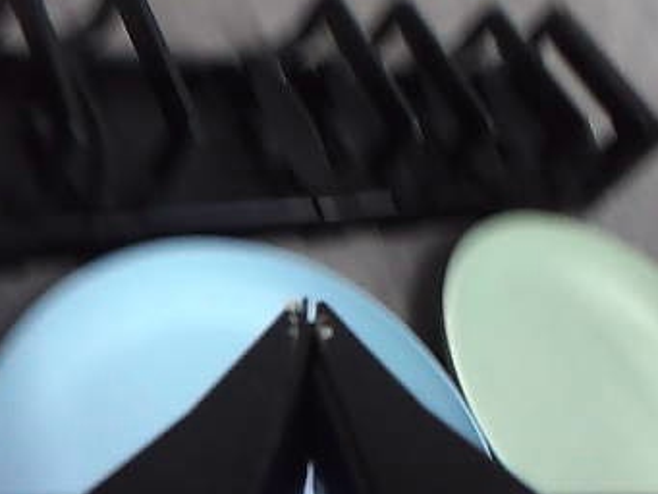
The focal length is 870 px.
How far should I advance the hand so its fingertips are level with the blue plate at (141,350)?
181 millimeters
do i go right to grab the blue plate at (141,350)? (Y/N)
N
